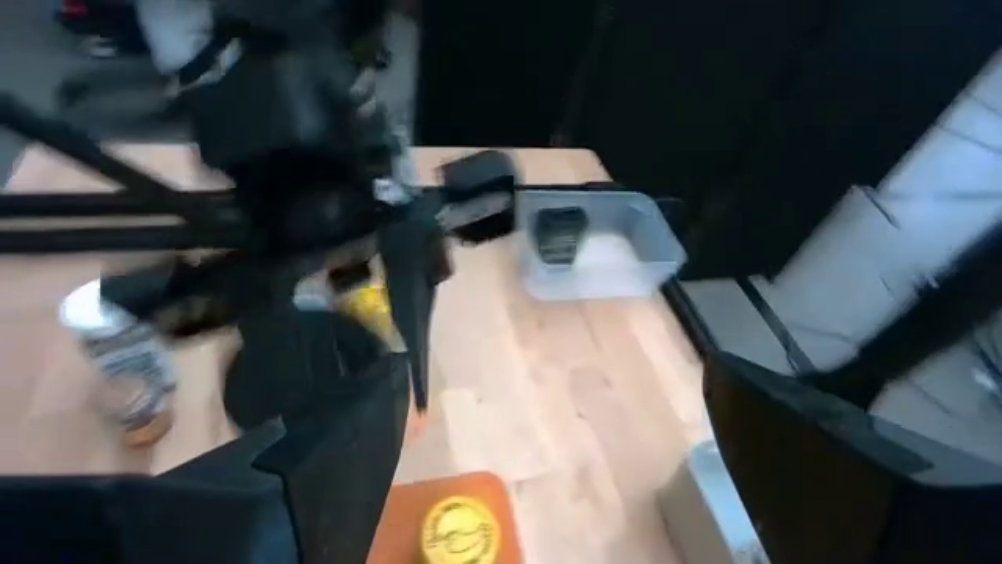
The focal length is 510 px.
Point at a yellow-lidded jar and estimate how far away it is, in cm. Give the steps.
Location: (461, 531)
Edges: (421, 530), (498, 530)
Apparent size = 498 - 421 = 77 px
Actual size ~ 4.6 cm
Depth = focal length * actual size / apparent size = 510 * 4.6 / 77 = 30.5 cm
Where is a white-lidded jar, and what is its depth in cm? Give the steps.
Location: (122, 343)
Edges: (90, 283), (161, 436)
Apparent size = sqrt((161 - 90)**2 + (436 - 283)**2) = 169 px
Actual size ~ 13.1 cm
Depth = focal length * actual size / apparent size = 510 * 13.1 / 169 = 39.5 cm
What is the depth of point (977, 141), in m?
3.474
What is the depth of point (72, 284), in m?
0.480
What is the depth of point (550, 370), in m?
0.528
